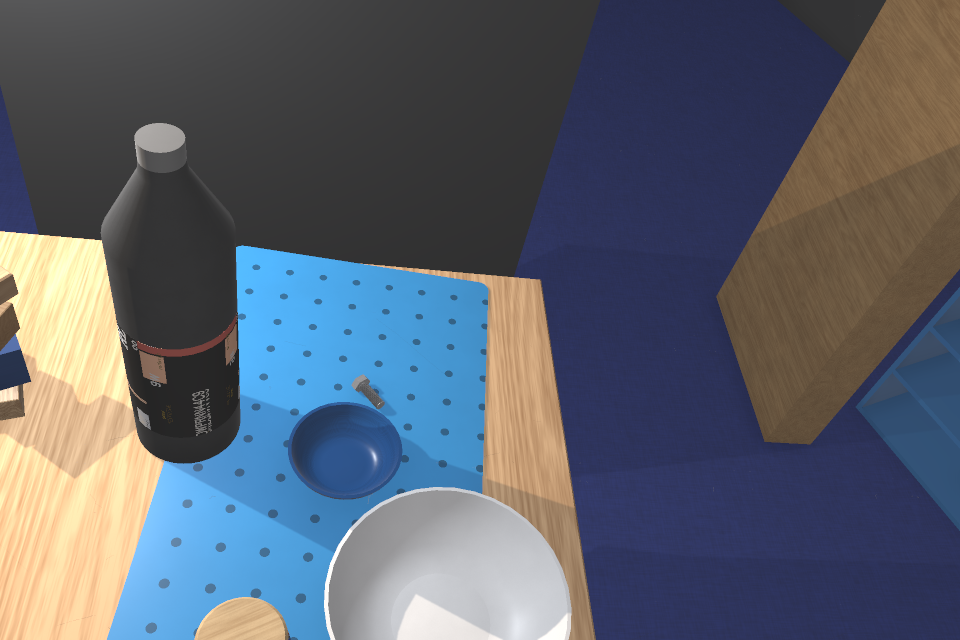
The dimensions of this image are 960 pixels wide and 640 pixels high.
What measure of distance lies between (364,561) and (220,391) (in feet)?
0.584

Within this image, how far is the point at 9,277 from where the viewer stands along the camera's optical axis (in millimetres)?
680

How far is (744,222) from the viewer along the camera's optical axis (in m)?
2.305

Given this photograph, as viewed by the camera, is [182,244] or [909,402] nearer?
[182,244]

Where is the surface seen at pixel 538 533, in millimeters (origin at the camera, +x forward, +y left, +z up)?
(700, -48, -174)

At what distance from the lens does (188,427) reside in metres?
0.698

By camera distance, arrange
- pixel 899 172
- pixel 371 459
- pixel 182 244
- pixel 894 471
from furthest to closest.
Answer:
pixel 894 471 → pixel 899 172 → pixel 371 459 → pixel 182 244

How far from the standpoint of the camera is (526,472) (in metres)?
0.800

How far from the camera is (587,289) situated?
201.6 centimetres

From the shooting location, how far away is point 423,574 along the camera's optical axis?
707 mm

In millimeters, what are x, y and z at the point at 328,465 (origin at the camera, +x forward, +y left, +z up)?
(757, 134, -128)

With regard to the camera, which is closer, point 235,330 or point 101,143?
point 235,330

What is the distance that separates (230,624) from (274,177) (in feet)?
1.964

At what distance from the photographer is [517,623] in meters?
0.687

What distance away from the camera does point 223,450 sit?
2.467ft

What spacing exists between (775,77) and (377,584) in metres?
2.635

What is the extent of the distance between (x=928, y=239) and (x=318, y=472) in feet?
3.598
